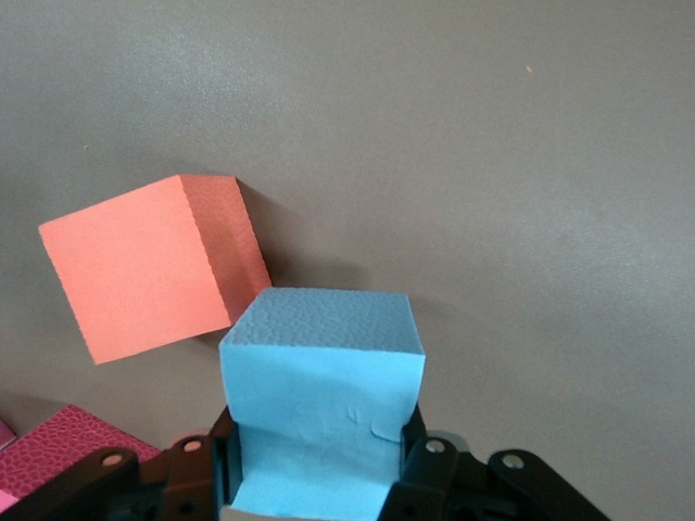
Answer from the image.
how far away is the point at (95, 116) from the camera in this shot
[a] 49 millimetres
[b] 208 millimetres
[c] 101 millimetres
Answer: [b] 208 millimetres
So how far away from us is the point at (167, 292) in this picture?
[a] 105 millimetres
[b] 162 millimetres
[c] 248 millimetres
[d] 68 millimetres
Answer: [b] 162 millimetres
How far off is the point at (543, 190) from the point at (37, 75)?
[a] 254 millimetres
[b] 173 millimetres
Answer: [a] 254 millimetres
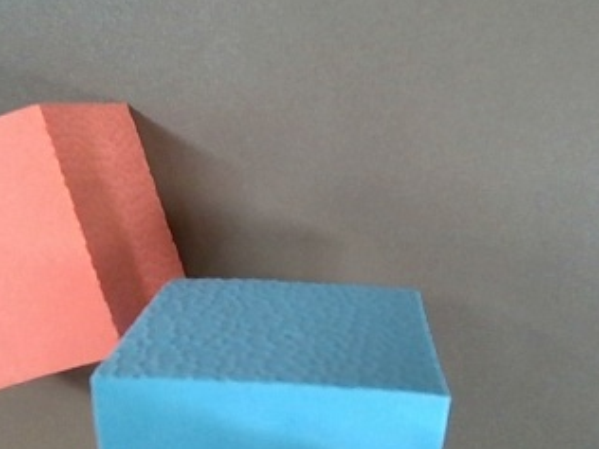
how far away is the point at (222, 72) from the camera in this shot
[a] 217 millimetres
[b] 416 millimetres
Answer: [a] 217 millimetres
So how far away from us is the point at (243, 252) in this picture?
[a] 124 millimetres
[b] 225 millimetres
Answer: [b] 225 millimetres
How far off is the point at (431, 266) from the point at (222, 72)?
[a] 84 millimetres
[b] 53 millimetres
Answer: [a] 84 millimetres
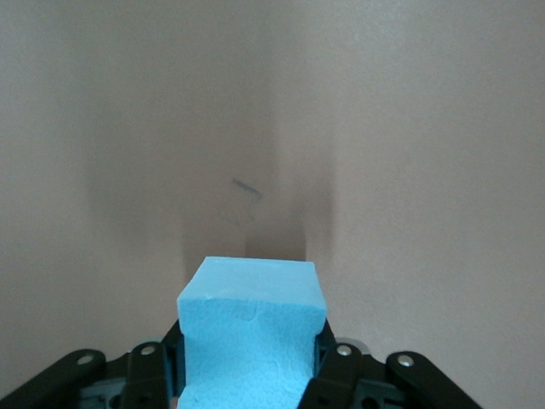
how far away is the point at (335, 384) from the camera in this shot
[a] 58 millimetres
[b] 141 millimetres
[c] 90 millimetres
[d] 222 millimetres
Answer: [c] 90 millimetres
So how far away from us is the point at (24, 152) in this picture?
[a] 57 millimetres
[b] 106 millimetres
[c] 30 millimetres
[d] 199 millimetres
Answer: [d] 199 millimetres
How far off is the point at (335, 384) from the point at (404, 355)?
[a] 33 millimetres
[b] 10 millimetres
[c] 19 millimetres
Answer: [a] 33 millimetres
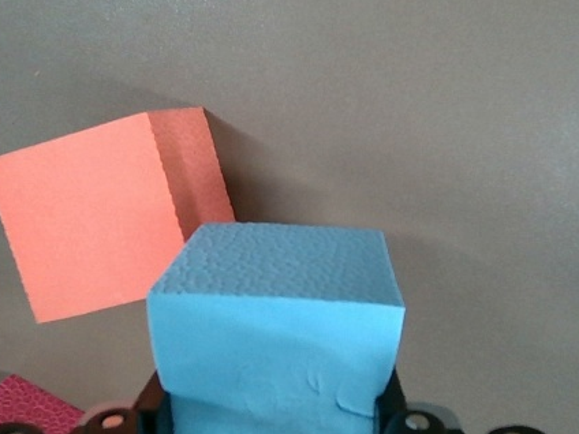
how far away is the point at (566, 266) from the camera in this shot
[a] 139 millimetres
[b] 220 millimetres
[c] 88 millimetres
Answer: [b] 220 millimetres
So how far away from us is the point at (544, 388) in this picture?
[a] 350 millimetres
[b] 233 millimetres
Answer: [b] 233 millimetres
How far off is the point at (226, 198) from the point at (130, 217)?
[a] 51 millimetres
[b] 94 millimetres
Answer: [a] 51 millimetres
